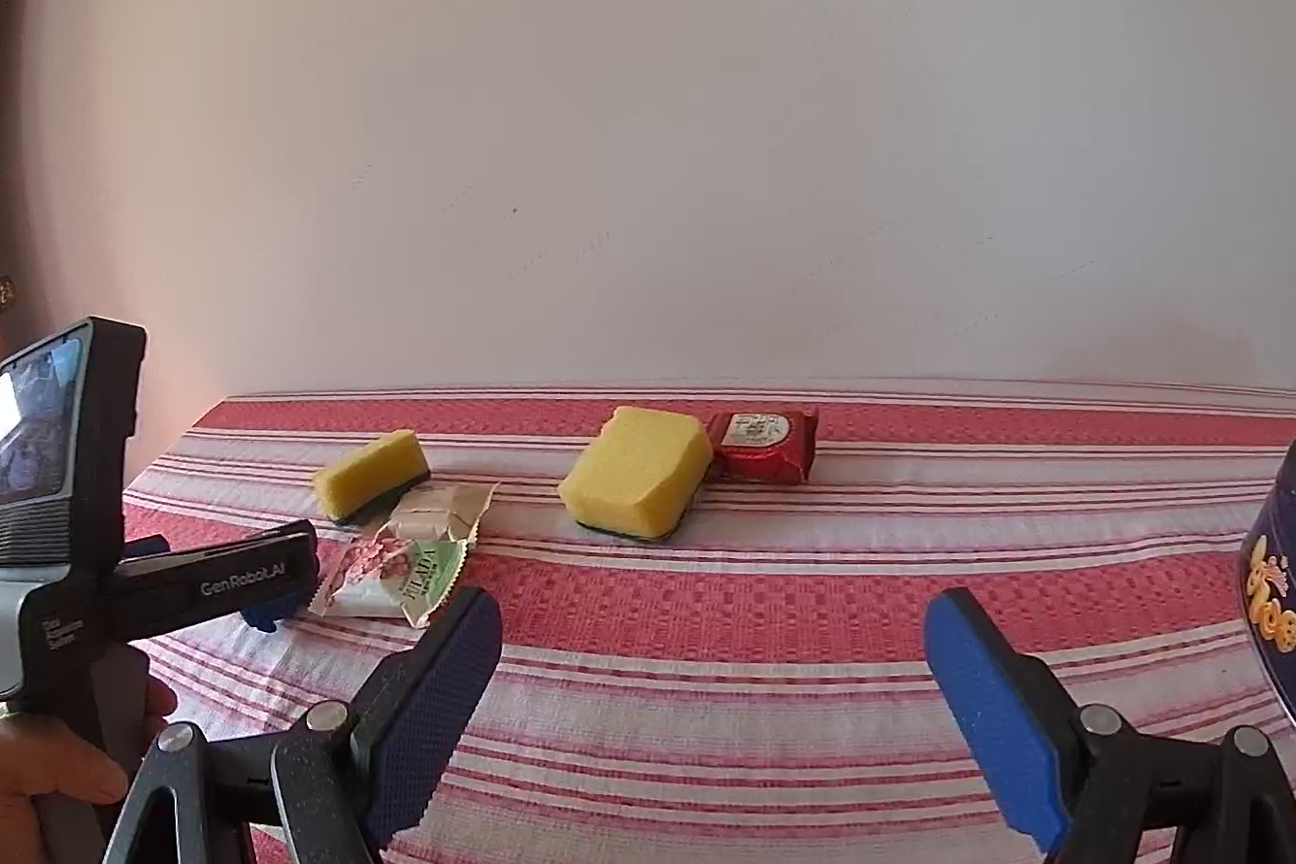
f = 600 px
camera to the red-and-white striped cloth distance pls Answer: The estimated depth of the red-and-white striped cloth from the camera is 180 millimeters.
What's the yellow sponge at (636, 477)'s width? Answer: The real width of the yellow sponge at (636, 477) is roughly 61 millimeters.
